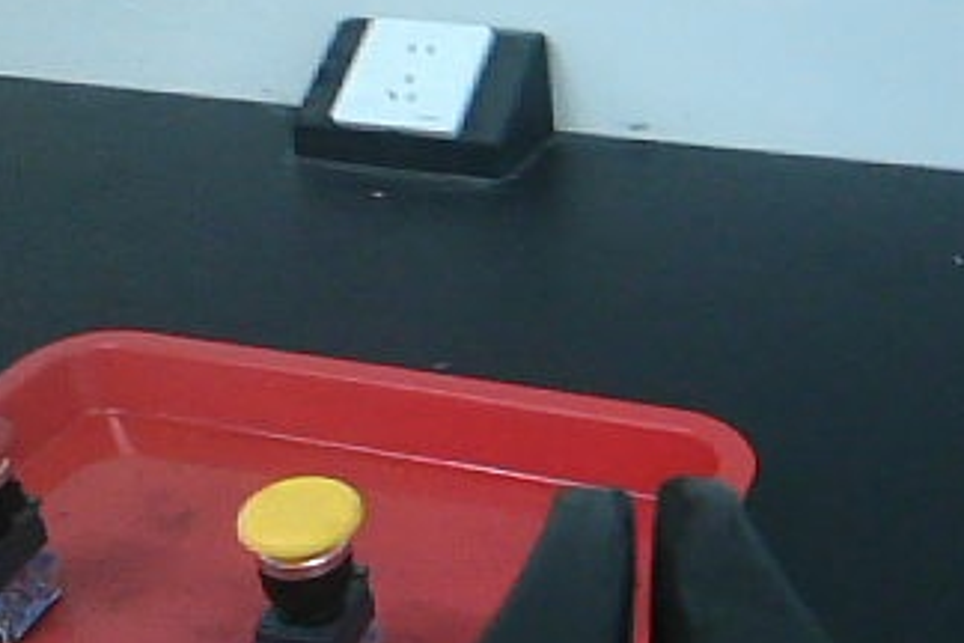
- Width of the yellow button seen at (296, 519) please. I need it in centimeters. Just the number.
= 3.8
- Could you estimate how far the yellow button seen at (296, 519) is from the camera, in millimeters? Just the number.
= 462
